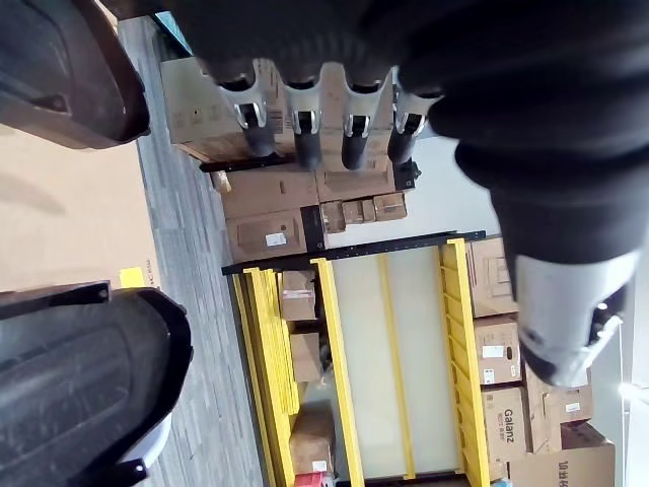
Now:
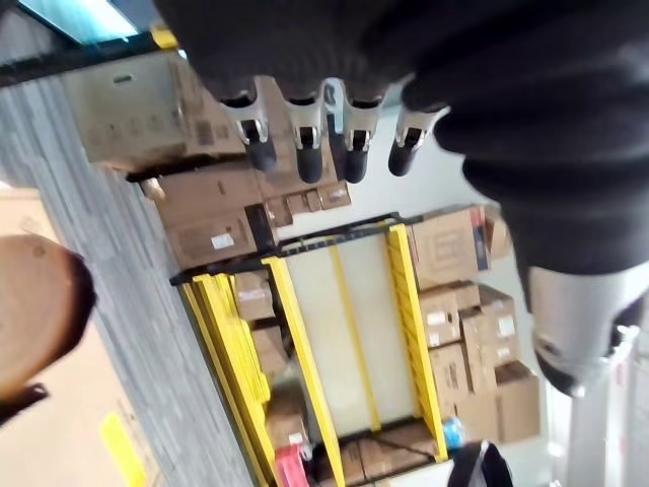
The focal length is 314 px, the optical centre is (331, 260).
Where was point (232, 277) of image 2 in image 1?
[280, 274]
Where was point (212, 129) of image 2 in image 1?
[283, 122]
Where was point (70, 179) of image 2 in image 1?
[152, 151]
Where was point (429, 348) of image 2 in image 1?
[482, 386]
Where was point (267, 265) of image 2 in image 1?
[315, 265]
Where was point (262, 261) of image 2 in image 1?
[310, 260]
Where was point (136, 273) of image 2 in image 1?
[192, 250]
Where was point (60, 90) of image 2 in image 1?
[157, 76]
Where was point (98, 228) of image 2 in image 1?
[168, 200]
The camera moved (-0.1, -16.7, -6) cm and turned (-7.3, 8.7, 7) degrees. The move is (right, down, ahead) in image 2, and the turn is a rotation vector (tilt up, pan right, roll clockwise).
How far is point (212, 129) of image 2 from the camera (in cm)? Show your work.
In image 1: (283, 122)
Lens distortion: small
With the camera's turn undone = (283, 122) rotated by (7.3, -8.7, -7) degrees = (206, 75)
Disparity in y = 75 - 129 = -54 px
Pixels from centre = 75 - 260 = -185 px
Depth = (focal length * move down - pixels from centre * move ahead) / disparity = (314 * (-16.7) - (-185) * (-6)) / (-54) = (-5243.8 - 1110) / (-54) = -6353.8 / (-54) = 117.7 cm
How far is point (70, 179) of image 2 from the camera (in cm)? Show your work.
In image 1: (152, 151)
Lens distortion: small
With the camera's turn undone = (152, 151) rotated by (7.3, -8.7, -7) degrees = (52, 118)
Disparity in y = 118 - 179 = -61 px
Pixels from centre = 118 - 260 = -142 px
Depth = (focal length * move down - pixels from centre * move ahead) / disparity = (314 * (-16.7) - (-142) * (-6)) / (-61) = (-5243.8 - 852) / (-61) = -6095.8 / (-61) = 99.9 cm
